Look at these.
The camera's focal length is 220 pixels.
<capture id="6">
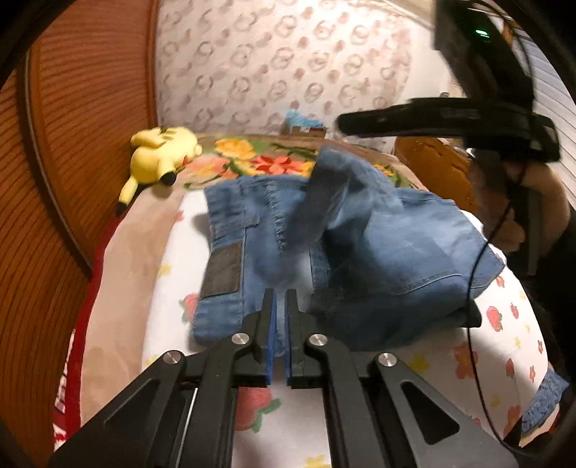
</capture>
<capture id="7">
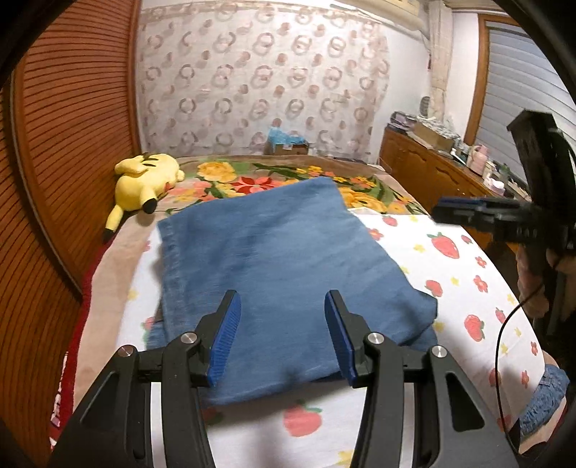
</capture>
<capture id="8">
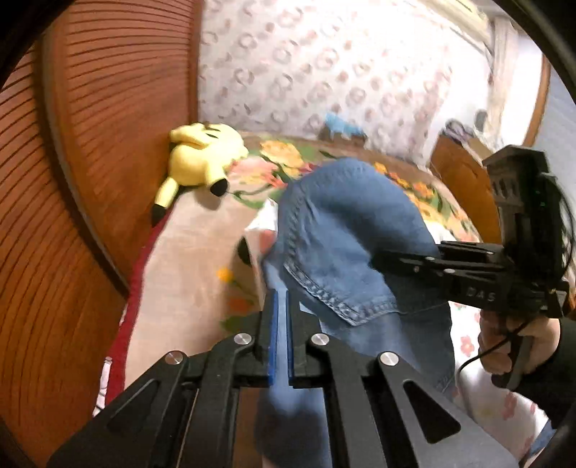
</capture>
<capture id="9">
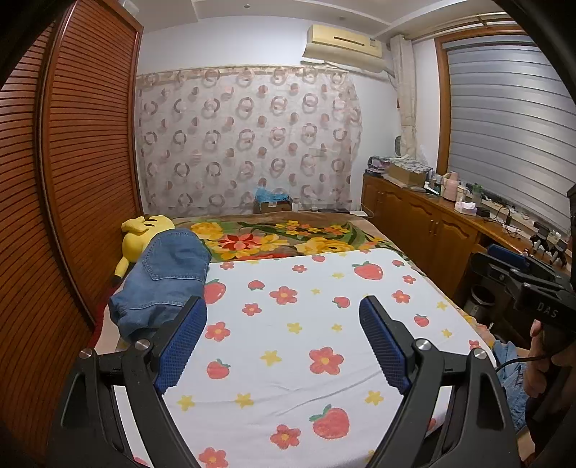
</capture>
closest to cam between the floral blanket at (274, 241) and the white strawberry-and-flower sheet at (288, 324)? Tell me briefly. Pretty sure it's the white strawberry-and-flower sheet.
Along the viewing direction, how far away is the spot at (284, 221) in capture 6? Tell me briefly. It's 232 mm away.
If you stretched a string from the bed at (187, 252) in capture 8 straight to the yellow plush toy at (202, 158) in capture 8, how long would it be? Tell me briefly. Around 315 mm.
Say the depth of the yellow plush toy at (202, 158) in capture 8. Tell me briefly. Depth: 625 mm.
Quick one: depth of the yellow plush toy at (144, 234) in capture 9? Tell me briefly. It's about 908 mm away.
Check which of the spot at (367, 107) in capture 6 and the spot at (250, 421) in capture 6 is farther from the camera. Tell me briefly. The spot at (367, 107) in capture 6 is farther.
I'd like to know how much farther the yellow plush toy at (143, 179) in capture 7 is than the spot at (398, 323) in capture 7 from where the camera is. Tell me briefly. 506 mm behind.
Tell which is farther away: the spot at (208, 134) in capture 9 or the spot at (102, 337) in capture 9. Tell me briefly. The spot at (208, 134) in capture 9 is farther.
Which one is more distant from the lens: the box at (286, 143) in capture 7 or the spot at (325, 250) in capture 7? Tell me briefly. The box at (286, 143) in capture 7 is further away.
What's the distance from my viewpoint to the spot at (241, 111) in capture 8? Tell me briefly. I'd estimate 1597 mm.
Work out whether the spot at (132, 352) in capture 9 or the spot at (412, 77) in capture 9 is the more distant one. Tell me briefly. The spot at (412, 77) in capture 9 is further away.
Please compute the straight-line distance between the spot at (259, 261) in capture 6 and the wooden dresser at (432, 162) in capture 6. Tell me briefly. About 1948 mm.
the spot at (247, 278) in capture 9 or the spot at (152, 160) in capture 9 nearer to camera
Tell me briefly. The spot at (247, 278) in capture 9 is nearer the lens.
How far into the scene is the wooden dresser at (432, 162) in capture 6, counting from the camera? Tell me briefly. About 1482 mm from the camera.
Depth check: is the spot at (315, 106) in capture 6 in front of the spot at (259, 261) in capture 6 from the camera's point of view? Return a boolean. false
